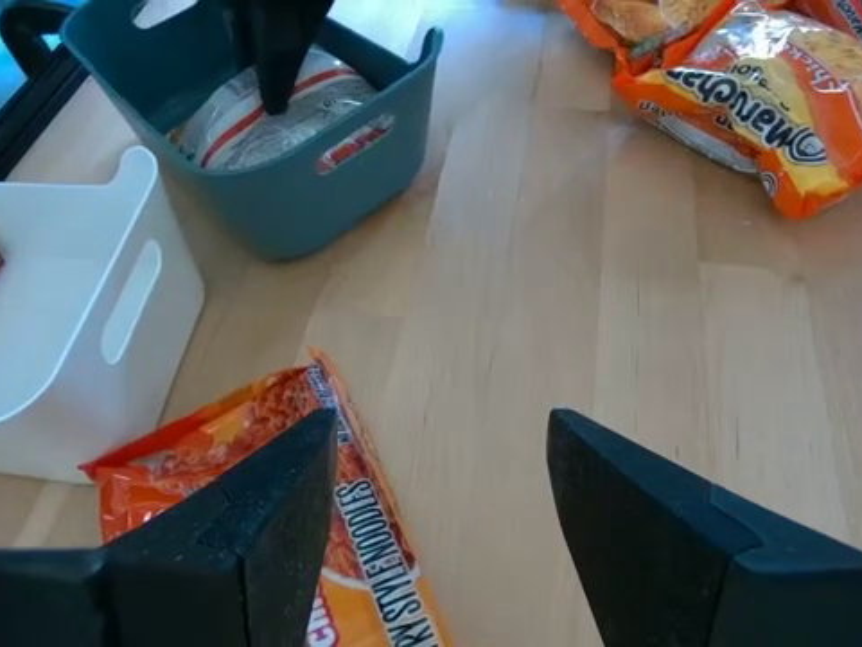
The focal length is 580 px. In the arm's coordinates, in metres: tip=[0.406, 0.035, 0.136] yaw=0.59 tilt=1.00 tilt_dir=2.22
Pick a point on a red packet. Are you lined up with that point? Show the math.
Red packet: pixel (219, 437)
Where the gripper would land if lowered straight down: (445, 604)
Error right in the image ≈ -0.089 m
Error up in the image ≈ 0.058 m
Image right, in the arm's axes = (cos(yaw), sin(yaw)) = (cos(0.59), sin(0.59)) = (0.831, 0.556)
Image up, in the arm's axes = (-sin(yaw), cos(yaw)) = (-0.556, 0.831)
Move = error right * image right + error up * image up = -0.089 * (0.831, 0.556) + 0.058 * (-0.556, 0.831) = (-0.106, -0.001) m
New position = tip + move = (0.406, 0.035) + (-0.106, -0.001) = (0.300, 0.034) m
Distance to move = sqrt((-0.106)^2 + (-0.001)^2) = 0.106 m
Lined up (within 0.02 m)? 0.106 >= 0.02, so no
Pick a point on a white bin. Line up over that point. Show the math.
White bin: pixel (20, 342)
Where the gripper would land if lowered straight down: (445, 604)
Error right in the image ≈ -0.218 m
Error up in the image ≈ 0.131 m
Image right, in the arm's axes = (cos(yaw), sin(yaw)) = (cos(0.59), sin(0.59)) = (0.831, 0.556)
Image up, in the arm's axes = (-sin(yaw), cos(yaw)) = (-0.556, 0.831)
Move = error right * image right + error up * image up = -0.218 * (0.831, 0.556) + 0.131 * (-0.556, 0.831) = (-0.254, -0.012) m
New position = tip + move = (0.406, 0.035) + (-0.254, -0.012) = (0.152, 0.023) m
Distance to move = sqrt((-0.254)^2 + (-0.012)^2) = 0.254 m
Lined up before moving (within 0.02 m)? 0.254 >= 0.02, so no
